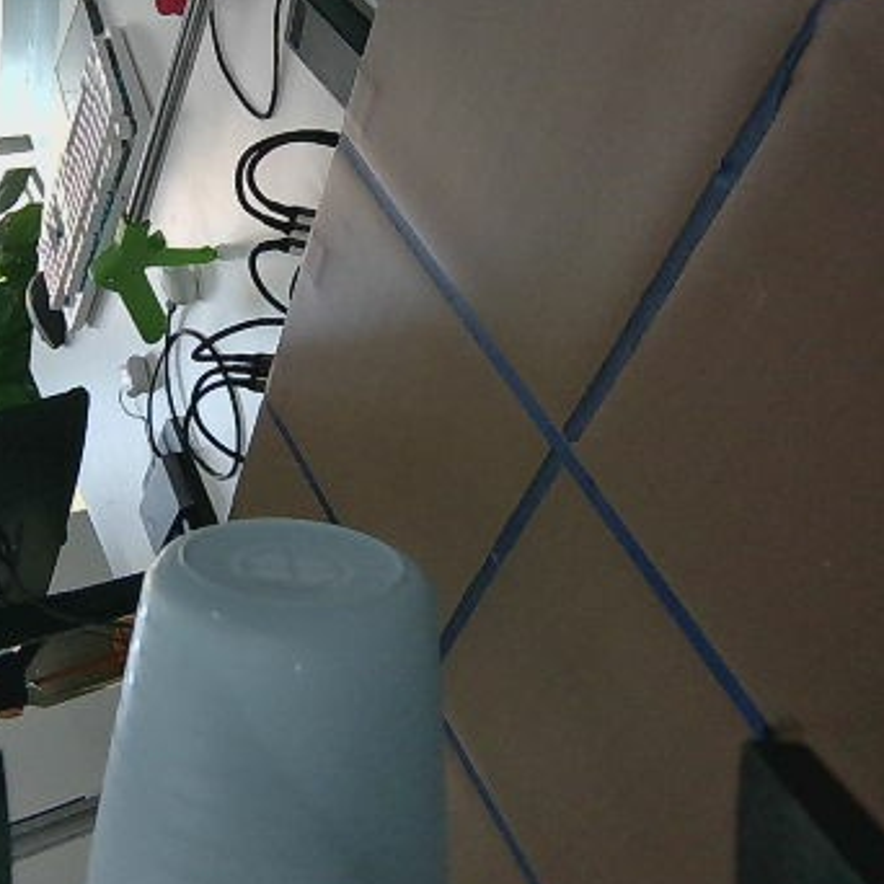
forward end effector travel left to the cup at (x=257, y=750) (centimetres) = 3.9
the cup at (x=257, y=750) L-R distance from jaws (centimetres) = left by 1.5
